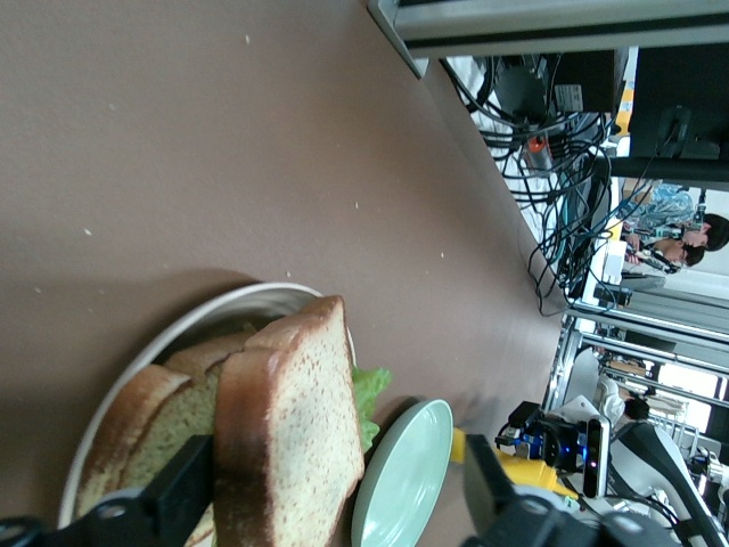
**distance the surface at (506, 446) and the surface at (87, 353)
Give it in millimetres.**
530 mm

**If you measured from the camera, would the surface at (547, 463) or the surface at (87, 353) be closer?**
the surface at (87, 353)

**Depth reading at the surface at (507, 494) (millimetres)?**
113 mm

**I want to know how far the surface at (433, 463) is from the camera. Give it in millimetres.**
550 mm

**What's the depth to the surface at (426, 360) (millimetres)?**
509 mm

